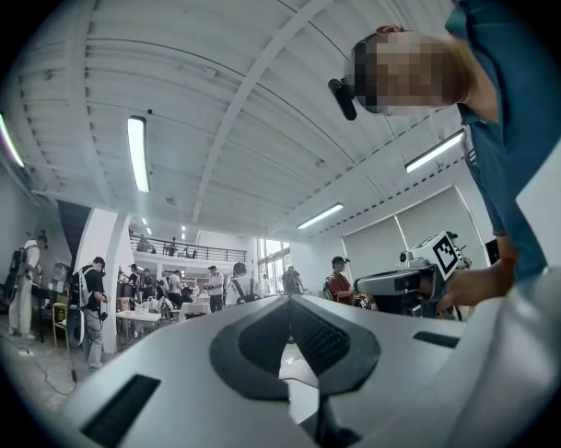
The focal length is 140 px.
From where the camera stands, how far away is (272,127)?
1353 mm

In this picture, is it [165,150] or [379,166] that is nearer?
[165,150]

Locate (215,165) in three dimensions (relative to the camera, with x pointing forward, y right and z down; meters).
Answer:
(1.728, -0.896, -0.804)

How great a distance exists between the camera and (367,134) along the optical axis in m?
1.432

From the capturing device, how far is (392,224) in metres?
2.960

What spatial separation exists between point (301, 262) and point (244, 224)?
2.708 meters

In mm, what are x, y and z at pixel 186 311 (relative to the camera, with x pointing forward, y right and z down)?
(2439, -2071, 1914)

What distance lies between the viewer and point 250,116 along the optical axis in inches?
47.65

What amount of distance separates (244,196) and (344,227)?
300.9 centimetres

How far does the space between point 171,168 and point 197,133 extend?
74.7cm

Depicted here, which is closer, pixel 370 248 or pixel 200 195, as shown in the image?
pixel 200 195

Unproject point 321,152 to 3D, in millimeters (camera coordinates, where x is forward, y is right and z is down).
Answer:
(1709, 554, -974)

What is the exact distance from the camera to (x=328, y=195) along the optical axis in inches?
102.57

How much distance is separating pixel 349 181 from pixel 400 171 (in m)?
1.074

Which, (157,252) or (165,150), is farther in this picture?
(157,252)

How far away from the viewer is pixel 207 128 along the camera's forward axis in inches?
49.18

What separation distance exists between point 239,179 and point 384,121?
2154mm

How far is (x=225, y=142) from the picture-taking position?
56.96 inches

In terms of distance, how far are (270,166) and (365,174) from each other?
160.8cm

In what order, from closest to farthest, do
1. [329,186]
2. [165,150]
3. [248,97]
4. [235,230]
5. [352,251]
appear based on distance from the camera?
[248,97] → [165,150] → [329,186] → [235,230] → [352,251]

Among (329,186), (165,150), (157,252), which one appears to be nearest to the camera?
(165,150)

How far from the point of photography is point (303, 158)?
179.4 cm

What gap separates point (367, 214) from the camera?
3418 millimetres
